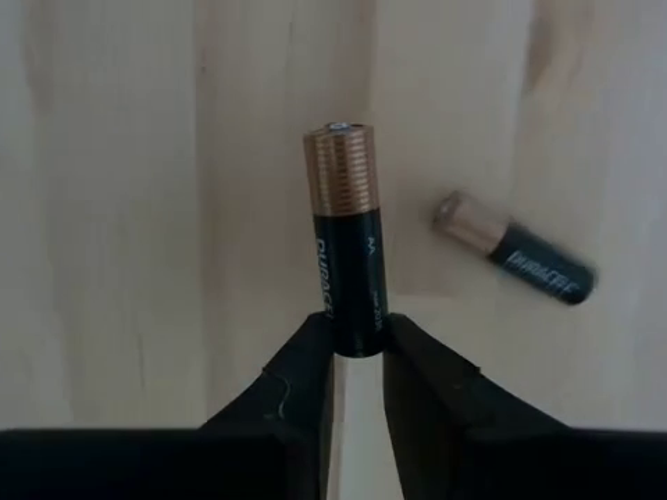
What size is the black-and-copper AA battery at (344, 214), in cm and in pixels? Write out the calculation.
Actual size: about 4.9 cm
Edges: (337, 124), (357, 356)
Size in pixels = sqrt((357 - 337)^2 + (356 - 124)^2) = 233 px
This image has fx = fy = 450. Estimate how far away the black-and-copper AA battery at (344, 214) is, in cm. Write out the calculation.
Depth = focal length * actual size / size in pixels = 450 * 4.9 / 233 = 9.5 cm
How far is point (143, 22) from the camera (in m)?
0.120
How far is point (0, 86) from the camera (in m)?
0.124
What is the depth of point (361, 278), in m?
0.095
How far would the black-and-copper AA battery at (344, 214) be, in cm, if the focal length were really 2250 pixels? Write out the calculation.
Depth = focal length * actual size / size in pixels = 2250 * 4.9 / 233 = 47.3 cm
